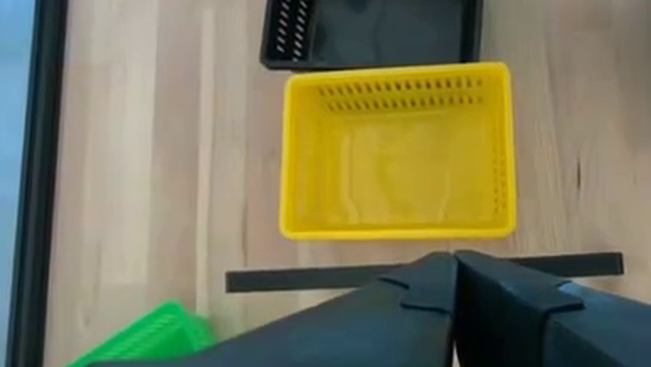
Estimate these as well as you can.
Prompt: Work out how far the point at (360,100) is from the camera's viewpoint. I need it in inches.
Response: 15.8in

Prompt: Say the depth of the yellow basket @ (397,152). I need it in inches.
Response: 16.7in

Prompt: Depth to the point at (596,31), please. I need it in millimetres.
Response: 427mm

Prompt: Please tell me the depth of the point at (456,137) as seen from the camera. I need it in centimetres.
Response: 41.0cm

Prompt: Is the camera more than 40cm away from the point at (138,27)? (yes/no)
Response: yes

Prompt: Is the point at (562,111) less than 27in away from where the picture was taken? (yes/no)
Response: yes

